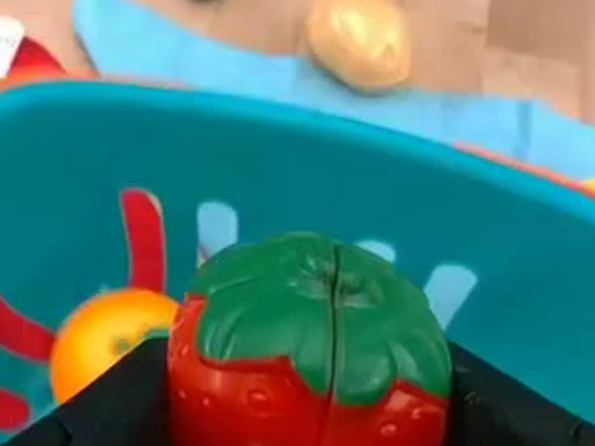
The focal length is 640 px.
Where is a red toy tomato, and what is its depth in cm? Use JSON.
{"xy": [306, 377], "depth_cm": 8.1}
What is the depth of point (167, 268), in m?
0.24
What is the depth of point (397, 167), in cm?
17.3
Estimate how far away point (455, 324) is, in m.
0.22
